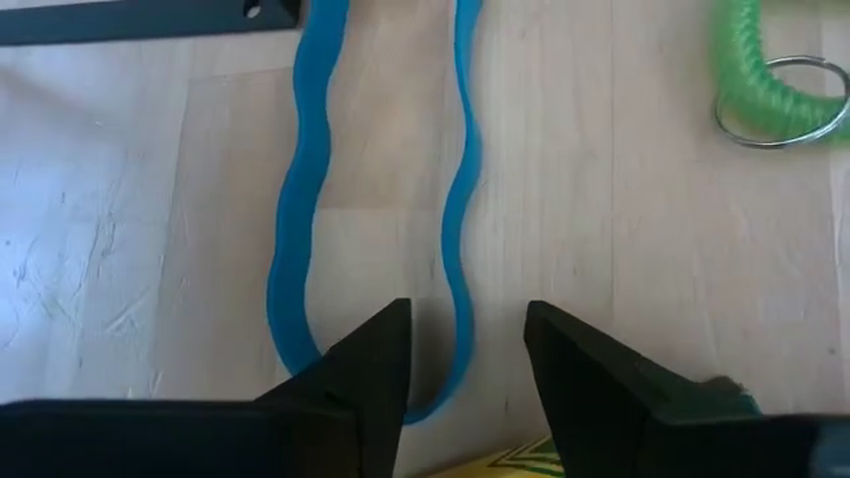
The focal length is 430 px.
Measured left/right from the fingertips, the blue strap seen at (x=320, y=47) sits 4 centimetres left.
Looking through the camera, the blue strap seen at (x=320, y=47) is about 11 centimetres away.
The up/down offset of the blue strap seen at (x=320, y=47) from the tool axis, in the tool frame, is 7 centimetres up.
